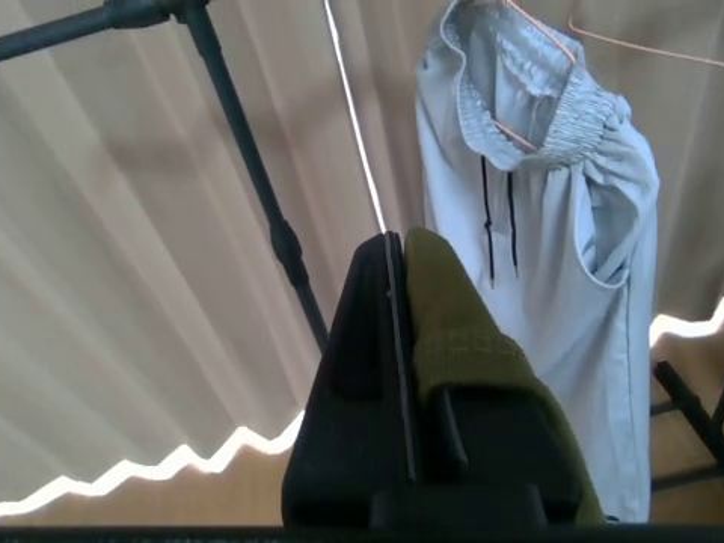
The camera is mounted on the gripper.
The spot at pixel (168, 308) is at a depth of 102 cm.
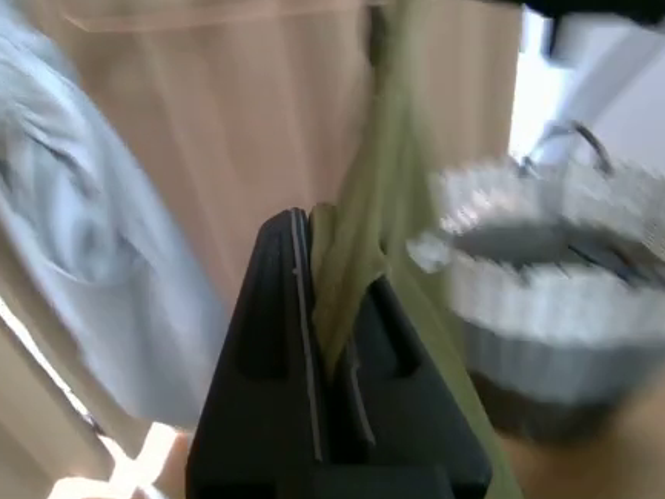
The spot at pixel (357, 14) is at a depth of 94 cm.
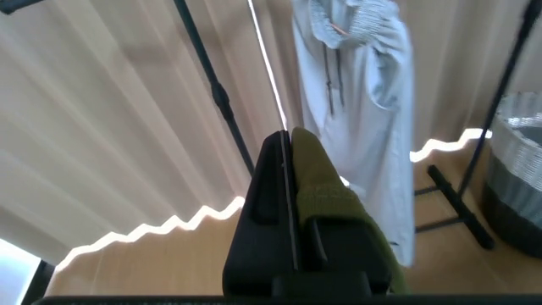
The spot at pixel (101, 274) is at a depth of 138 cm.
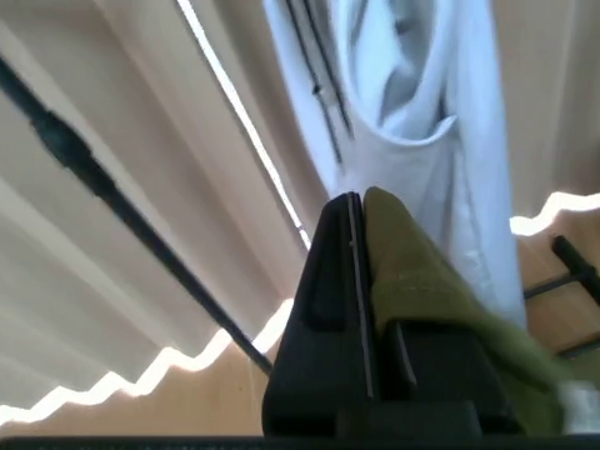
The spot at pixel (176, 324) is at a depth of 110 cm.
